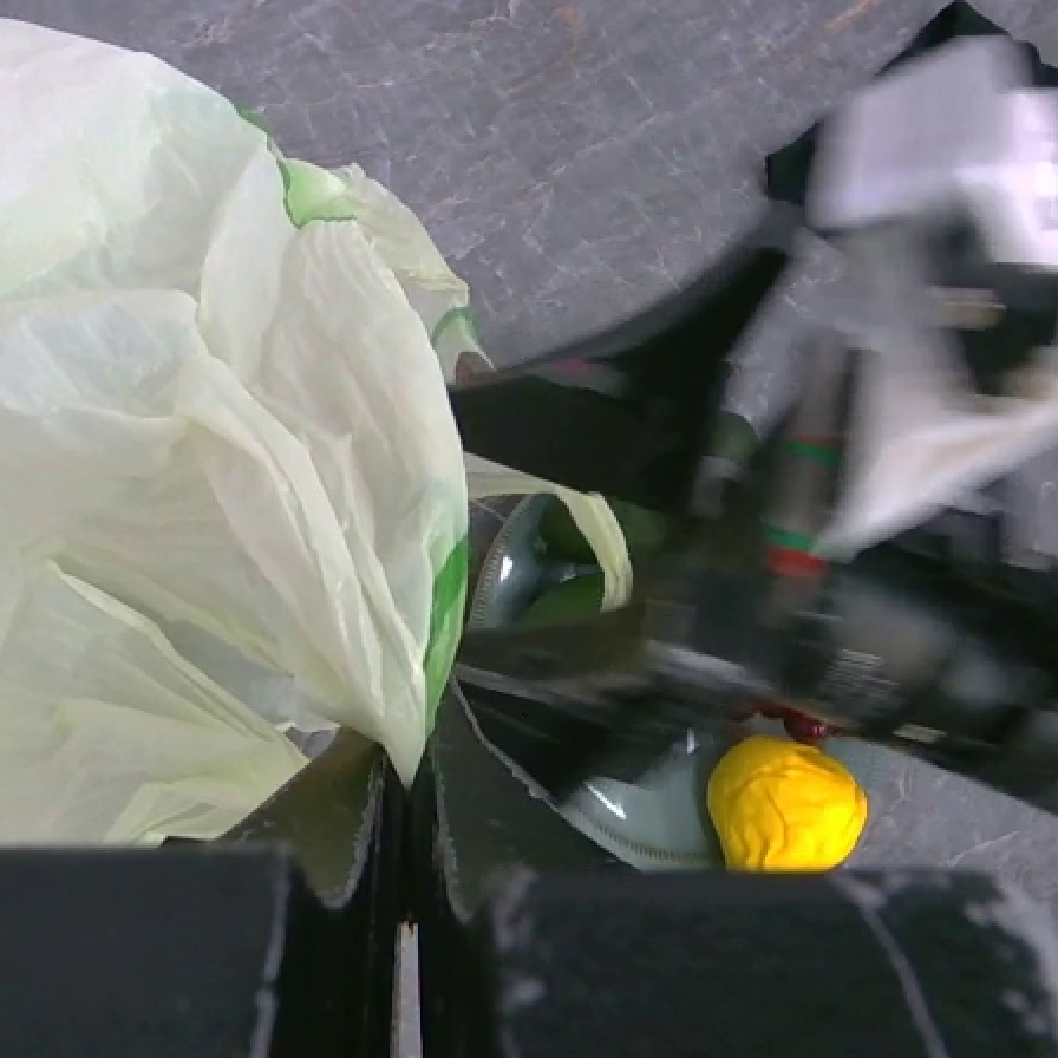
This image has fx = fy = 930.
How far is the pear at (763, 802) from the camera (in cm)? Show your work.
Real size ~ 6.4 cm
Endpoints: (707, 802), (867, 802)
Size in the image = 867 - 707 = 160 px
Depth = focal length * real size / size in the image = 930 * 6.4 / 160 = 37.2 cm
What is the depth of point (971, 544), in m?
0.194
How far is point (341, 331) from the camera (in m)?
0.129
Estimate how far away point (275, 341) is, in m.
0.135
